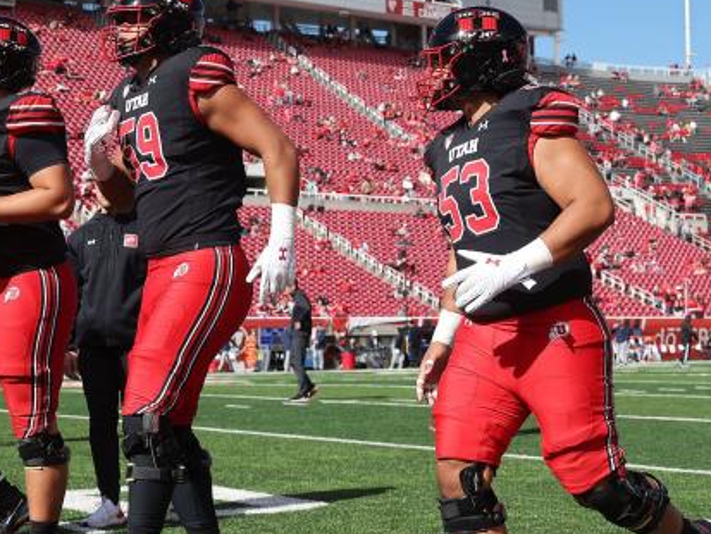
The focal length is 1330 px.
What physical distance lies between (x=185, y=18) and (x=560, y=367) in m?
2.24

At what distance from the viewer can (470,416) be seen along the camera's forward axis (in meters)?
4.53

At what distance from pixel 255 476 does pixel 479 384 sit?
5851mm

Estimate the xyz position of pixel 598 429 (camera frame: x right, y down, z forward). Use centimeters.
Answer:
(82, 55, 446)

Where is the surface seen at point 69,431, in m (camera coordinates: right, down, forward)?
(-3.09, 1.78, 15.14)

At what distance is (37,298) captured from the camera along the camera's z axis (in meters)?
5.87

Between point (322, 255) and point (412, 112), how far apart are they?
12933 mm

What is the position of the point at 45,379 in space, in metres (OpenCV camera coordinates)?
(-1.30, 0.47, 5.87)

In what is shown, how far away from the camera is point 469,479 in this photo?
14.7 ft

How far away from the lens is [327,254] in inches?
1477

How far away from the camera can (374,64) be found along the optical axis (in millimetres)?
52358

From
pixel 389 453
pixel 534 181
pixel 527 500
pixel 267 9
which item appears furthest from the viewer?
pixel 267 9

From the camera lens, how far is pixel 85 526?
25.3ft

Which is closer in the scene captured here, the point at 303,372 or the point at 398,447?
the point at 398,447

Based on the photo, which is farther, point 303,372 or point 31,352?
point 303,372

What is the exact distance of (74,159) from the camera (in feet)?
121

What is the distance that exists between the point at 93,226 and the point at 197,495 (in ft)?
11.6

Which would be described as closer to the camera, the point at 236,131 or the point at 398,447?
the point at 236,131

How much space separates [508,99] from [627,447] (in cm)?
766

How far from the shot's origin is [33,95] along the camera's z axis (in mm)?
5945

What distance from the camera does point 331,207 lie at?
40543 millimetres

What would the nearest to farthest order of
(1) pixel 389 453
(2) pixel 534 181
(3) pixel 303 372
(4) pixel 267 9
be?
(2) pixel 534 181 → (1) pixel 389 453 → (3) pixel 303 372 → (4) pixel 267 9

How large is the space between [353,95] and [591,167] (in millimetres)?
44781
